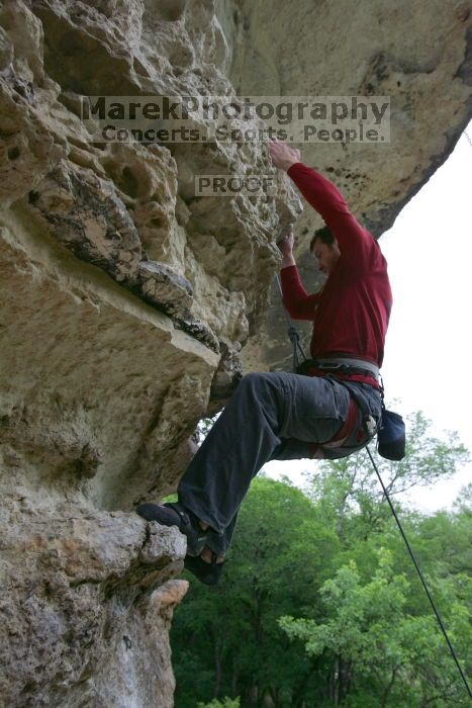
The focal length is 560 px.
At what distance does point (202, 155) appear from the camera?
3418mm

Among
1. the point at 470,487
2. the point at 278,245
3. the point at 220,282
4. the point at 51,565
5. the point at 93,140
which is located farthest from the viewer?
the point at 470,487

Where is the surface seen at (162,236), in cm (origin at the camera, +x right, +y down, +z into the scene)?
(-38, -61, 288)

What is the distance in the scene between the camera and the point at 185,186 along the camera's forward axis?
352 cm

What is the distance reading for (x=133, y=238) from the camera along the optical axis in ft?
7.96

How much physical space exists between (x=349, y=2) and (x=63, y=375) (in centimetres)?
388

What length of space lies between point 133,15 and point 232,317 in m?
1.89

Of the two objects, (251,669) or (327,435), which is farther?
(251,669)

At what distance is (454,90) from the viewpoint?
15.9ft

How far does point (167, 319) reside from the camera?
2.78 m

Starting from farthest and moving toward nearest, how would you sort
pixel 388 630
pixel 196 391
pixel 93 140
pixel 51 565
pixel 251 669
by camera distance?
1. pixel 251 669
2. pixel 388 630
3. pixel 196 391
4. pixel 93 140
5. pixel 51 565

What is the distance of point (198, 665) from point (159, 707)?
14.5m

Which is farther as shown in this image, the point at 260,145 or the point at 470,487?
the point at 470,487

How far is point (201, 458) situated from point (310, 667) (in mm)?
13690

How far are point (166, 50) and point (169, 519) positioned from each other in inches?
110

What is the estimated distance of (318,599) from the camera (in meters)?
13.3

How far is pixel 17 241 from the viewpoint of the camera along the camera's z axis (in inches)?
80.6

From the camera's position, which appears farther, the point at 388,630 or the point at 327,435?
the point at 388,630

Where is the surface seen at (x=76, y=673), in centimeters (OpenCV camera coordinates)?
(-56, 111, 195)

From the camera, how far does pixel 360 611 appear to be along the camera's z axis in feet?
34.3

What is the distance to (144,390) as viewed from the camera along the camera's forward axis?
303cm

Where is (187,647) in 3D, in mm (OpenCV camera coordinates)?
(-1417, 8575, 16297)

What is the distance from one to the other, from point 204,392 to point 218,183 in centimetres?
137
